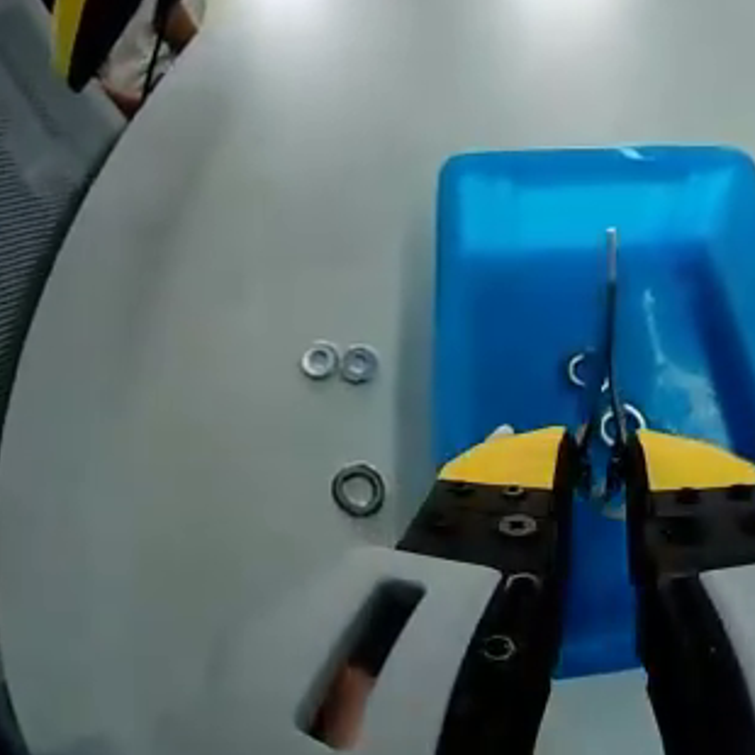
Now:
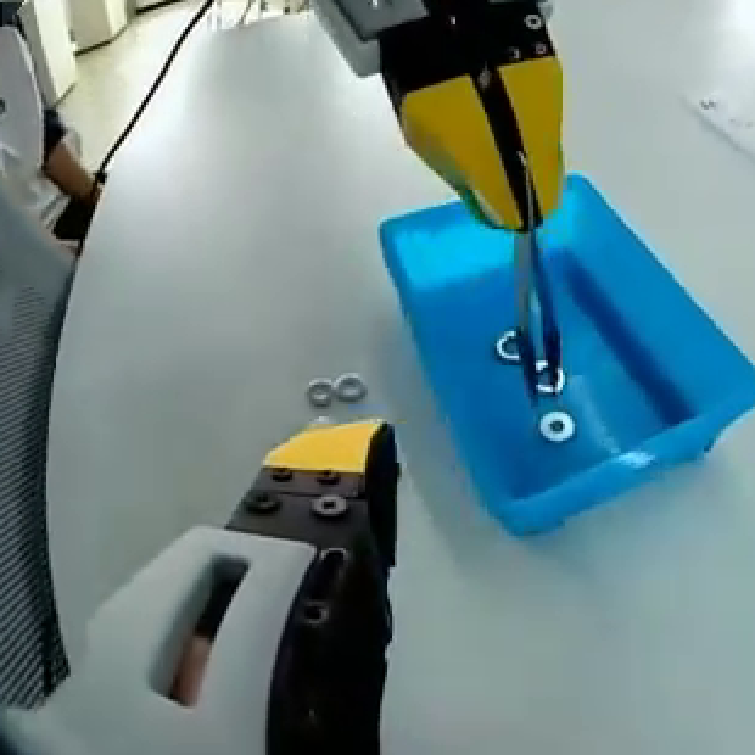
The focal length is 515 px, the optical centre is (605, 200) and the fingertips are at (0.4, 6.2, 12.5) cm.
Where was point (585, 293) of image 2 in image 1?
[709, 314]
